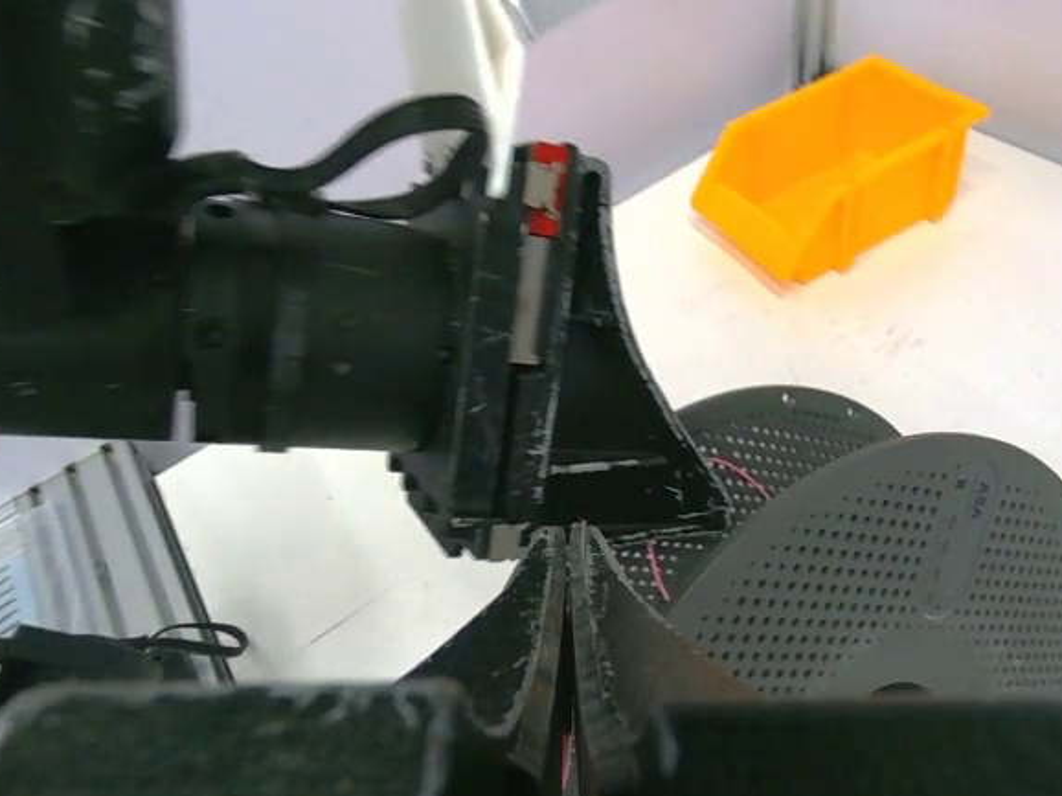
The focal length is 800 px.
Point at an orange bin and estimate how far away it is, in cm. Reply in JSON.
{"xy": [789, 170], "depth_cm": 63.8}
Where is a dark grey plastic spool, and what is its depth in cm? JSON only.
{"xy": [903, 583], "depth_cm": 20.5}
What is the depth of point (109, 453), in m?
0.619
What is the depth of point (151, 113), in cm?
12.8
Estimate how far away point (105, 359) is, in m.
0.158
